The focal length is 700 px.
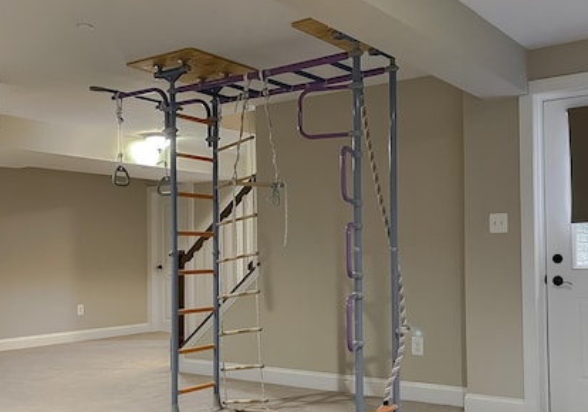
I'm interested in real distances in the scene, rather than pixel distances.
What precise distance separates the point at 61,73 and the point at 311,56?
66.2 inches

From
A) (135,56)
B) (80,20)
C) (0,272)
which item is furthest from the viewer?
(0,272)

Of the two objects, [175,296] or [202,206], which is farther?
[202,206]

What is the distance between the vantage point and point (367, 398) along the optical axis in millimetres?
4900

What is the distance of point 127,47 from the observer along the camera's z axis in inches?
161

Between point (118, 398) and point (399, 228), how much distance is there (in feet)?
7.63

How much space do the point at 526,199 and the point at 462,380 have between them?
129 cm

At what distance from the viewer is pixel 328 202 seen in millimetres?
5309

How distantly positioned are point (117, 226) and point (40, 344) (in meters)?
1.80

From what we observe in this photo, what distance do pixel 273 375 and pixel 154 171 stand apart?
10.8 feet

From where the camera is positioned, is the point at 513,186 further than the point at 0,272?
No

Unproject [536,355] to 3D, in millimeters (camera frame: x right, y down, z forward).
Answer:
(1446, 896, 4203)

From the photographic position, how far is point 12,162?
727 cm

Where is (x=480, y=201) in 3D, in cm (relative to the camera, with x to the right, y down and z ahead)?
(118, -3, 446)

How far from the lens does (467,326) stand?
4.46 m

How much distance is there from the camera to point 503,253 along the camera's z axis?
171 inches

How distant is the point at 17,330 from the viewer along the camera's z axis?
7.66m

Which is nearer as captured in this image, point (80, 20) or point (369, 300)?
point (80, 20)

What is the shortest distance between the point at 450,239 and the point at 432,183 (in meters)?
0.40

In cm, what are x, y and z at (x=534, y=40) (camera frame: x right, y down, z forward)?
(139, -95, 409)

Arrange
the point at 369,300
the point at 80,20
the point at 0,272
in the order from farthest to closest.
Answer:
the point at 0,272
the point at 369,300
the point at 80,20

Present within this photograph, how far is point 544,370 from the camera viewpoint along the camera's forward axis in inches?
169

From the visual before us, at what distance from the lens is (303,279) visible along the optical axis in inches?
213
